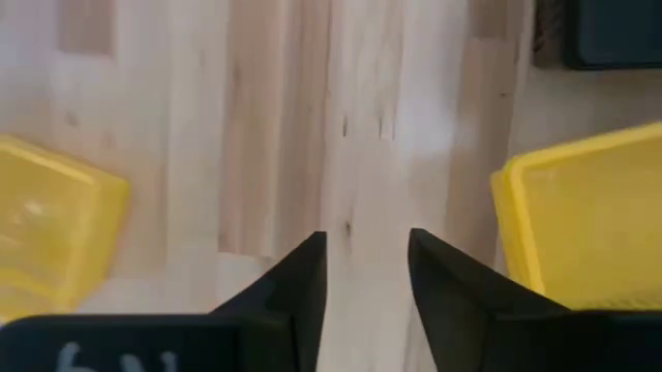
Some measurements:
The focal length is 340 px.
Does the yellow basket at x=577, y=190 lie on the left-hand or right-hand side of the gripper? Right.
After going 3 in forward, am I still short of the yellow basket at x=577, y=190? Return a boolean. True
